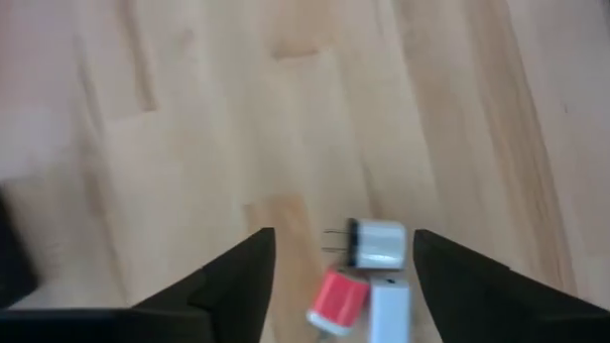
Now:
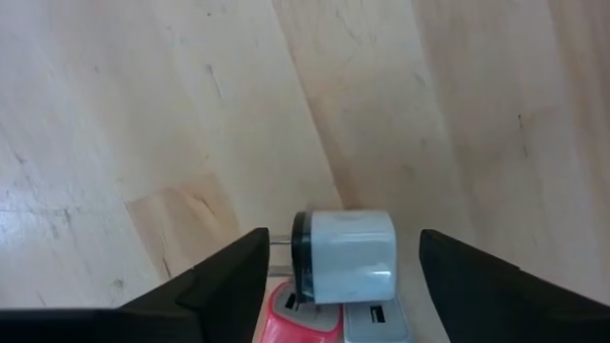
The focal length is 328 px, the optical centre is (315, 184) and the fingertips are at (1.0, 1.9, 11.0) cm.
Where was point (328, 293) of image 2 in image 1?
[366, 262]
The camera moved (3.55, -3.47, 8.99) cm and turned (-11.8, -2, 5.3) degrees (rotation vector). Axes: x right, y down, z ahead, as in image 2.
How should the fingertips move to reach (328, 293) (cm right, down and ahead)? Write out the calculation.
In image 1: (366, 262)
Lens distortion: small
With the camera's turn undone = (366, 262) rotated by (11.8, 2, -5.3) degrees = (380, 188)
Parallax in y = 188 - 293 = -105 px
Pixels from centre = 188 - 184 = 4 px
Depth = (focal length * move down - pixels from centre * move ahead) / parallax = (328 * (-3.47) - 4 * 8.99) / (-105) = (-1138.16 - 35.96) / (-105) = -1174.12 / (-105) = 11.2 cm
Right of the camera = (x - centre x) * depth / focal length = (328 - 315) * 11.2 / 328 = 0.4 cm
Down from the camera = (y - centre y) * depth / focal length = (293 - 184) * 11.2 / 328 = 3.7 cm
Offset = (right, down, depth) - fingertips = (0.4, 3.7, 11.2) - (1.0, 1.9, 11.0) = (-0.6, 1.8, 0.2) cm
Would closing now pinch that exact spot? maybe
